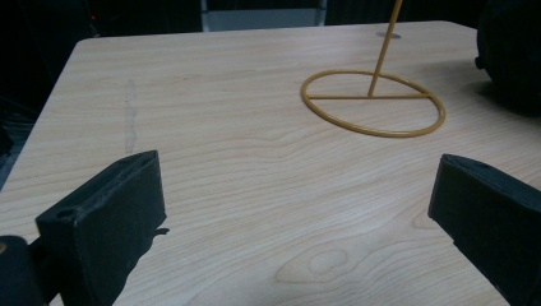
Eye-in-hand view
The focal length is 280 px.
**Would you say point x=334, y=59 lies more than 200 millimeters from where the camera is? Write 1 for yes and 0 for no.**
1

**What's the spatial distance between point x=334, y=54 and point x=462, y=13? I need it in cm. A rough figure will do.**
139 centimeters.

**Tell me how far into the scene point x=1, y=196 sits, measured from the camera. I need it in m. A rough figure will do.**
0.19 meters.

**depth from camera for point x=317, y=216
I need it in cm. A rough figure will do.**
18 centimeters.

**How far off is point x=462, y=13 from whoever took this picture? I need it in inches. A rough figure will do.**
55 inches.

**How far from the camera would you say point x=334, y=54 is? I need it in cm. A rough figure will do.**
45 centimeters.

